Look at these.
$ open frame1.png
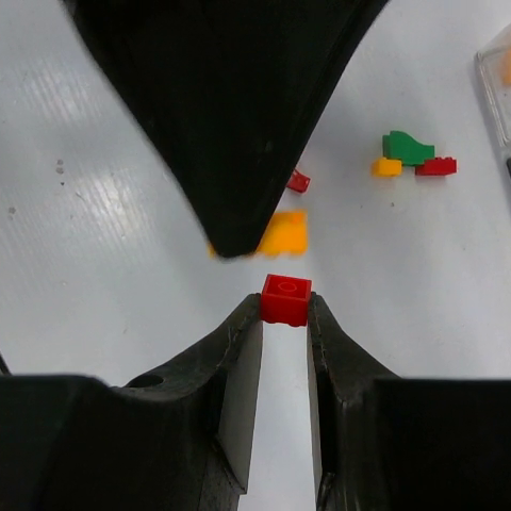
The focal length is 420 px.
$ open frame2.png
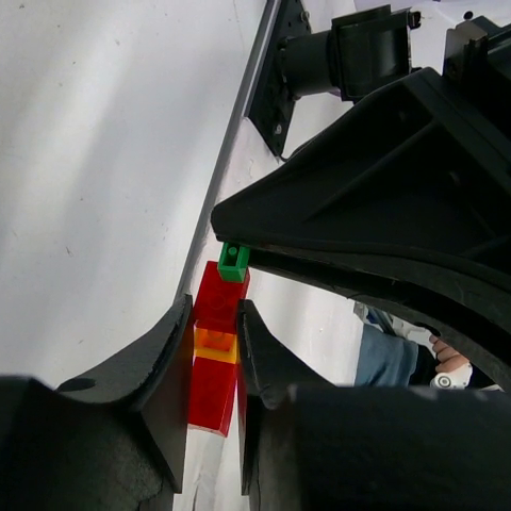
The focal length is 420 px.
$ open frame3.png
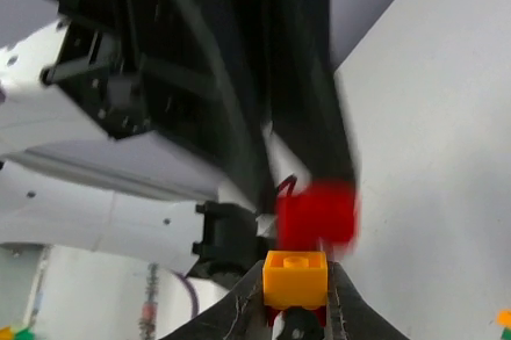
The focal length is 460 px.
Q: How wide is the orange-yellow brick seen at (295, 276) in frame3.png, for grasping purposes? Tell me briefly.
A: The orange-yellow brick seen at (295, 276) in frame3.png: about 1.6 cm.
